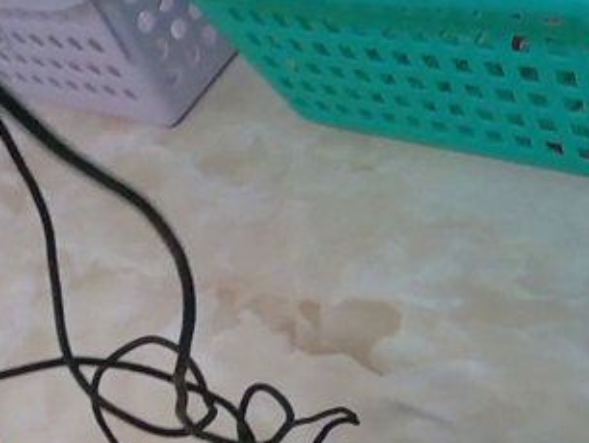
[request] Depth of the point at (410,197) from the viewer?
A: 18.6 centimeters
B: 29.2 centimeters
[reply] B
[request] How far back is the point at (241,74) relative to the point at (495,442), as seen by the camera?
A: 34.2 centimeters
B: 16.5 centimeters
[reply] B
[request] depth check: the point at (235,378) vs the point at (85,201), which is farther
A: the point at (235,378)
B: the point at (85,201)
[reply] B
[request] Estimate depth: the point at (472,193).
A: 42.4 centimeters
B: 28.3 centimeters
[reply] B
[request] the depth at the point at (320,166)?
A: 32.0 centimeters
B: 21.3 centimeters
C: 14.2 centimeters
[reply] A
[request] Measure the straight-line distance from the point at (410,197) to the point at (241,74).
A: 13.1 centimeters
B: 6.9 centimeters
[reply] A
[request] Measure how far the point at (472,193) and the point at (85,201) are from each other.
A: 31.6 centimeters
B: 18.1 centimeters
[reply] B
